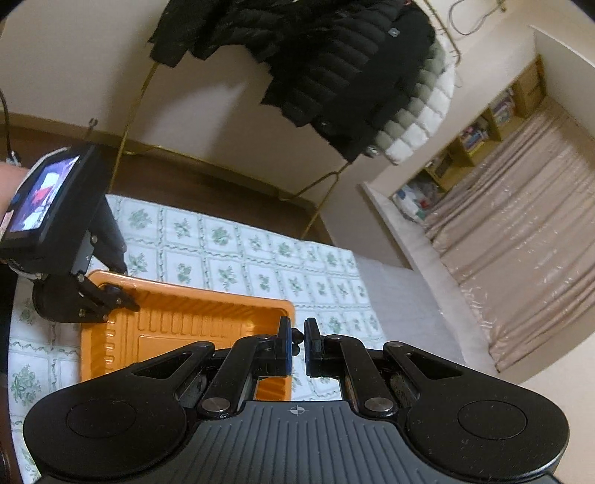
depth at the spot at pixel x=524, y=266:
148.9 cm
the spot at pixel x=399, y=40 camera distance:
68.5 cm
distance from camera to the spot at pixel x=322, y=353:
9.4 cm
